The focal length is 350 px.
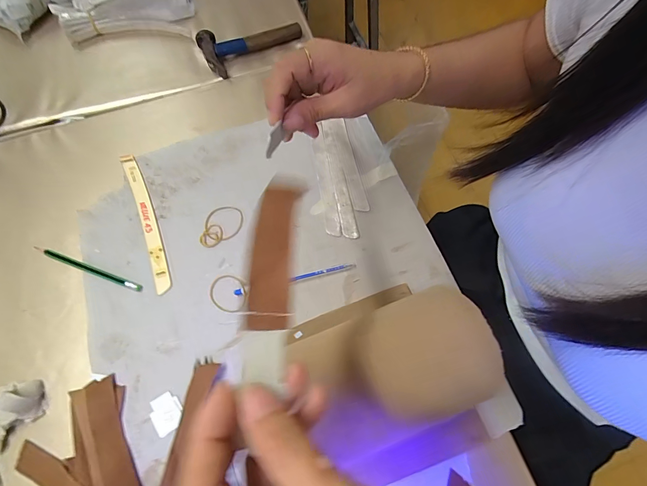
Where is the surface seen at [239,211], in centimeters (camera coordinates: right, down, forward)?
(-10.5, -3.9, 43.7)

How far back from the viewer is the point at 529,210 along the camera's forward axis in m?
0.261

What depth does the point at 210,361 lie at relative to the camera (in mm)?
366

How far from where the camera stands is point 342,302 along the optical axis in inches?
15.39

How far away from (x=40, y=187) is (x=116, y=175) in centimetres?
9.4

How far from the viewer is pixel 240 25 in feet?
1.981

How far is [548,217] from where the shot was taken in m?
0.246

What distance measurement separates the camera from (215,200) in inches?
17.52

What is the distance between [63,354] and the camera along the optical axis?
377mm

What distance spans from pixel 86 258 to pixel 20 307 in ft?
0.271

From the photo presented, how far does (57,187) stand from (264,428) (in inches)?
18.48

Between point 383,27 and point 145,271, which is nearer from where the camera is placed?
point 145,271

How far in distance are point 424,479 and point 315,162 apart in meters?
0.369

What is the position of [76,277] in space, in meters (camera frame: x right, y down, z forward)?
(-0.286, 0.040, 0.405)

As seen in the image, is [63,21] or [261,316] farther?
[63,21]

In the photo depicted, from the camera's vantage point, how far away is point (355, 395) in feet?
0.795

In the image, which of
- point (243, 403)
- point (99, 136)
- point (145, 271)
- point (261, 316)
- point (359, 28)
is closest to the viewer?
point (243, 403)

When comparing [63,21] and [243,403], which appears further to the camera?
[63,21]

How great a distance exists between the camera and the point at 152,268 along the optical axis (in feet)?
1.346

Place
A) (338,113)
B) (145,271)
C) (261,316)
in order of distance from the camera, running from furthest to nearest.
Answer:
(145,271), (338,113), (261,316)

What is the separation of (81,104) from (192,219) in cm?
27.3

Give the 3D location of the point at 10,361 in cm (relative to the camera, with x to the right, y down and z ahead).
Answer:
(-33.2, 12.5, 37.1)

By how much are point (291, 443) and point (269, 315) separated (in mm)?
59
